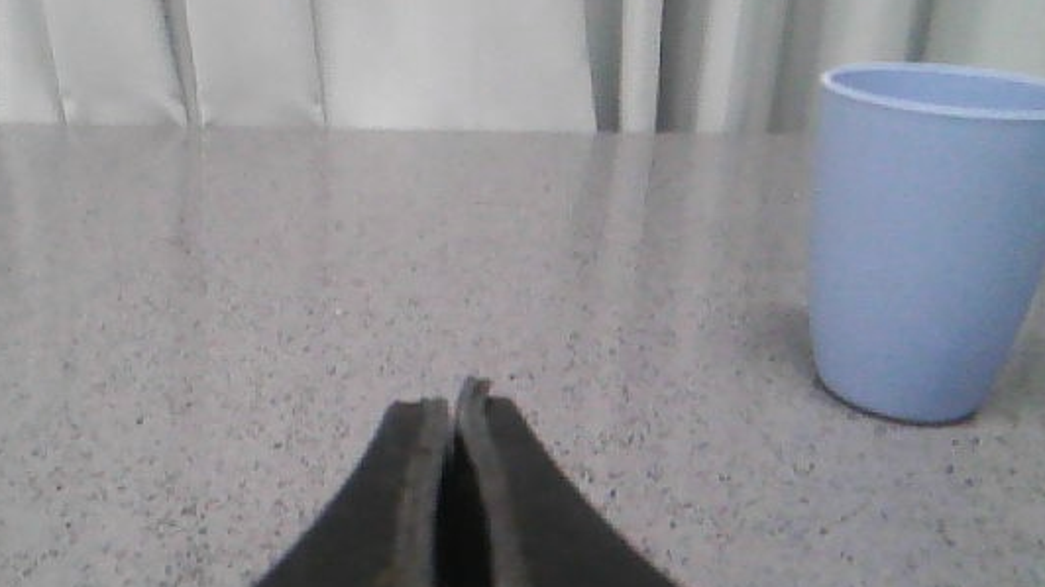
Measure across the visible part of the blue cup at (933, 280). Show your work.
Actual size ≈ 12.1 cm
Opposite edges: (920, 420), (954, 68)
Apparent size = √((954 − 920)² + (420 − 68)²) = 354 px
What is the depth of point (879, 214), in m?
0.297
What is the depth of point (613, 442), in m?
0.305
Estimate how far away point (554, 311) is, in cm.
39.9
